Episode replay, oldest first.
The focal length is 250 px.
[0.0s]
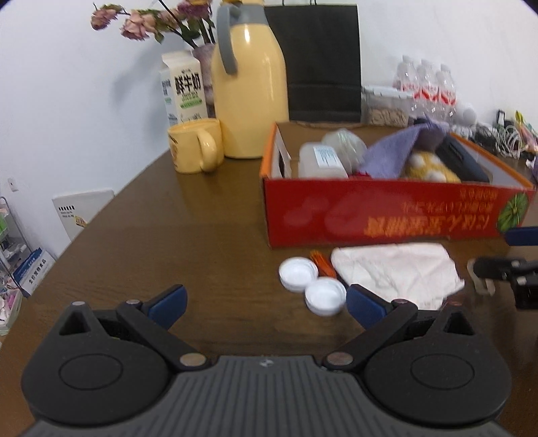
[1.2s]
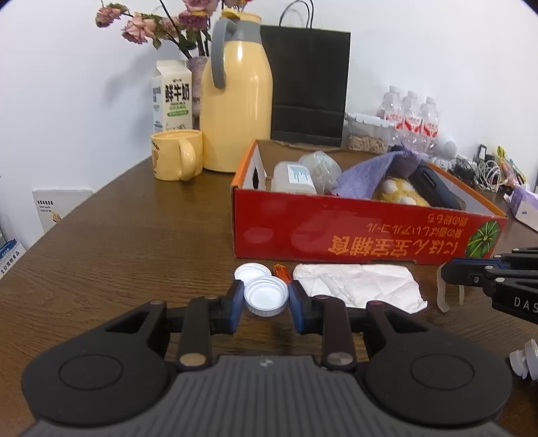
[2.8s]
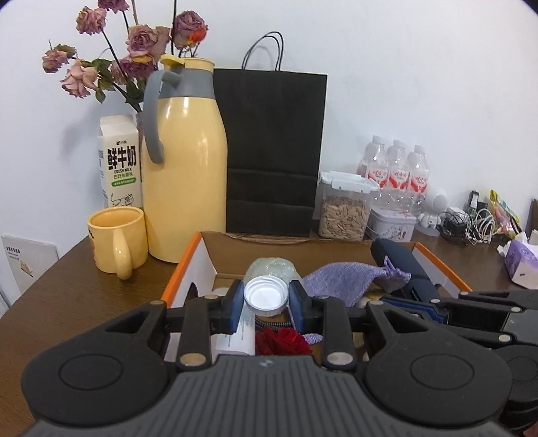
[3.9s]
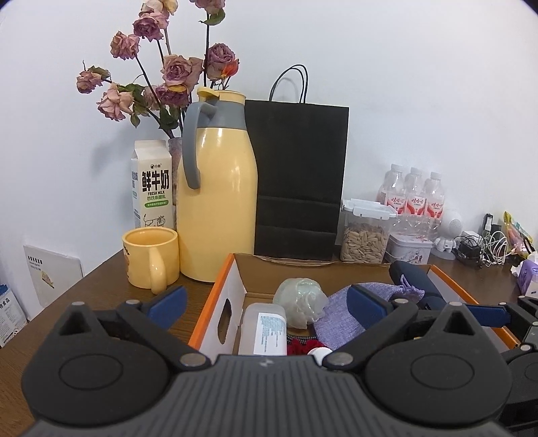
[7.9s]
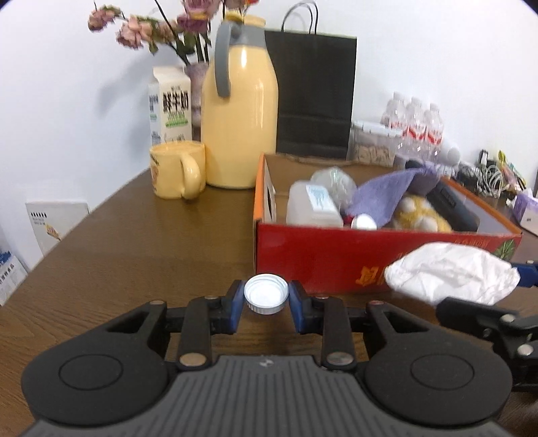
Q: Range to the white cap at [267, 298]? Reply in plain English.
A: I'd estimate 0.139 metres.
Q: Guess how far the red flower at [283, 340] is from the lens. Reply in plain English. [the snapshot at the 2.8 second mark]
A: Close to 0.205 metres.
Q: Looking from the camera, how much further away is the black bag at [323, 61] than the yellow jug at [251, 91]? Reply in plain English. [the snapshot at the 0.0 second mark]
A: 0.075 metres, approximately.
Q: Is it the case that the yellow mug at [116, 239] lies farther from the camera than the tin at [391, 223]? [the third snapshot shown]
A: no
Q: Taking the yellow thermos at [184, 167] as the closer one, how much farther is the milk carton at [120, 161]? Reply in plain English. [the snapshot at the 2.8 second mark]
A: Something like 0.067 metres.
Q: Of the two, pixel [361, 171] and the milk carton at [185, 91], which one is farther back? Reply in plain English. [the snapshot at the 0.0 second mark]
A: The milk carton at [185, 91] sits farther back.
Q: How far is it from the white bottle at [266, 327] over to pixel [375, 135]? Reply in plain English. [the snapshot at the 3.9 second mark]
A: About 0.554 metres apart.
